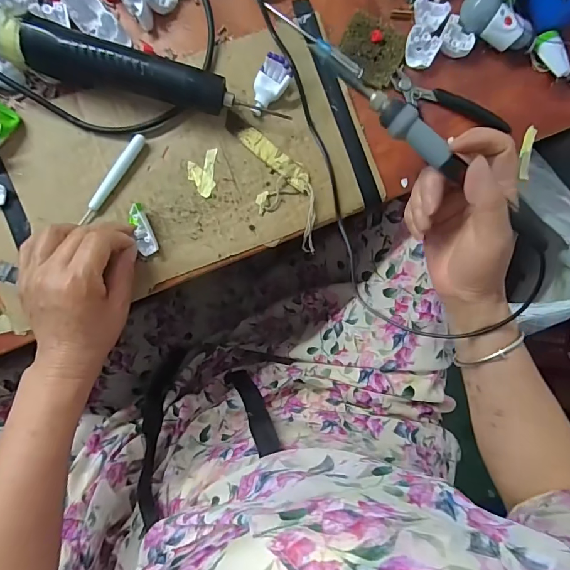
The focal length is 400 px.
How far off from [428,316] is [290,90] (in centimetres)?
27.5

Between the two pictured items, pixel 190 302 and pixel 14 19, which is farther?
pixel 190 302

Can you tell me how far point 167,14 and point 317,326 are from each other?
374 millimetres

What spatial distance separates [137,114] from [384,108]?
0.242 metres

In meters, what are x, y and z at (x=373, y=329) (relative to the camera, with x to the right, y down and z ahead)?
(0.103, 0.051, 0.462)

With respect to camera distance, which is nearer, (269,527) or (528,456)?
(269,527)

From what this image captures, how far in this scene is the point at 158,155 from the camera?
39.2 centimetres

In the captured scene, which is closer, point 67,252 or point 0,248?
point 67,252

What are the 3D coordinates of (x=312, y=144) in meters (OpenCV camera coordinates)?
(0.027, -0.136, 0.393)

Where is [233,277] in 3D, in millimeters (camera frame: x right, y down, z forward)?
(-91, -13, 727)

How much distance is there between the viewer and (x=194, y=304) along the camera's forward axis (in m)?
0.700

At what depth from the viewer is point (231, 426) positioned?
0.469m

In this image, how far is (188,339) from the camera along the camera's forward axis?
0.668 meters

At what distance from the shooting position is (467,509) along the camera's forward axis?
21.3cm

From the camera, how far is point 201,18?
0.400m

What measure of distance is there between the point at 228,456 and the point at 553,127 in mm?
468

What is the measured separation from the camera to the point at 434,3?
1.292 ft

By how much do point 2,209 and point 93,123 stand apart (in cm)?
11.4

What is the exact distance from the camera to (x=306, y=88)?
1.275 feet

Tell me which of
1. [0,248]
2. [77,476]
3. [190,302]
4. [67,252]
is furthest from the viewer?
[190,302]

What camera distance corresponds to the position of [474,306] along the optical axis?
309mm

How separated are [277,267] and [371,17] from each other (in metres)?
0.364

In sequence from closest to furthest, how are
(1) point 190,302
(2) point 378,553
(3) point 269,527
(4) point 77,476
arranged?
(2) point 378,553 → (3) point 269,527 → (4) point 77,476 → (1) point 190,302
